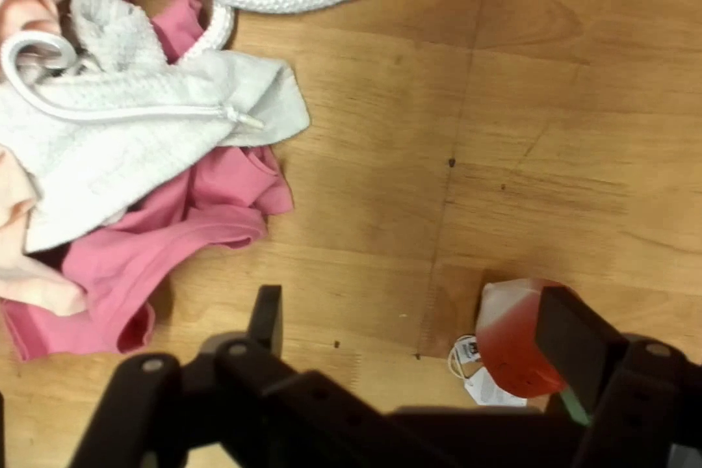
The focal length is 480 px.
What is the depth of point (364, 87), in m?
0.332
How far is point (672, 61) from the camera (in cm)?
33.3
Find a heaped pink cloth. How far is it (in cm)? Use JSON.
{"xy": [112, 277], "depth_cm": 27.9}
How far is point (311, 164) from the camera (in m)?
0.343
